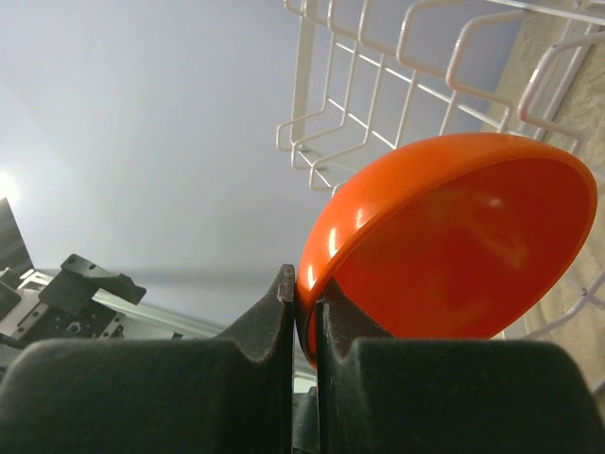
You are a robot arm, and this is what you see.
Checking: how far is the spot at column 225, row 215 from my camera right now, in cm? 71.1 cm
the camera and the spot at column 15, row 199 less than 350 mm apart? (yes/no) no
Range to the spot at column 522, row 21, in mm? 429 mm
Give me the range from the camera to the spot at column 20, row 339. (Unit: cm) 40.2 cm
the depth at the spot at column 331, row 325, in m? 0.085 m
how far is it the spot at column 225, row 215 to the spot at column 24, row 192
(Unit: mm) 513 mm
